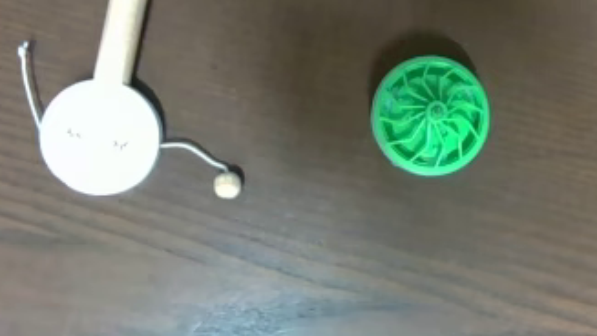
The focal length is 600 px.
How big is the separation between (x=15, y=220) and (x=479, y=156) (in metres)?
0.213

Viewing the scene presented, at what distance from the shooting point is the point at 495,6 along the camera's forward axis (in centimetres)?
27.4

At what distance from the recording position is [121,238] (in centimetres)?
28.2

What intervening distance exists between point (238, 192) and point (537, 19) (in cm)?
16.5

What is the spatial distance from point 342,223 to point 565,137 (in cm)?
11.5

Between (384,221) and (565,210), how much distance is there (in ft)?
0.288

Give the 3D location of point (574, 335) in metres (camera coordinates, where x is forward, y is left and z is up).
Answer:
(0.269, -0.132, -0.080)

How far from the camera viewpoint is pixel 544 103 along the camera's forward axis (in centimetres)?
27.2

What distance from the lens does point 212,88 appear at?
0.281 metres

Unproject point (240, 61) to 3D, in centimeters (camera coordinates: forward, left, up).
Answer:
(28.0, 2.6, 4.9)

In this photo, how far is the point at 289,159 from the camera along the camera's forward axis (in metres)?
0.278

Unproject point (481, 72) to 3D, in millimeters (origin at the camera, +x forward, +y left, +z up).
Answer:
(274, -87, 46)

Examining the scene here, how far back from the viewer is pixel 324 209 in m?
0.277

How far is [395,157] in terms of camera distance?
0.828 ft

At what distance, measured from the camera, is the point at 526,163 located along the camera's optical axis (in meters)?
0.272

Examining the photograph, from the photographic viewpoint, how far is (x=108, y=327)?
11.07 inches

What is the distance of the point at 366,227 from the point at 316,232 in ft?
0.075

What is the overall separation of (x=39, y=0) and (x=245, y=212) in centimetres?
13.3
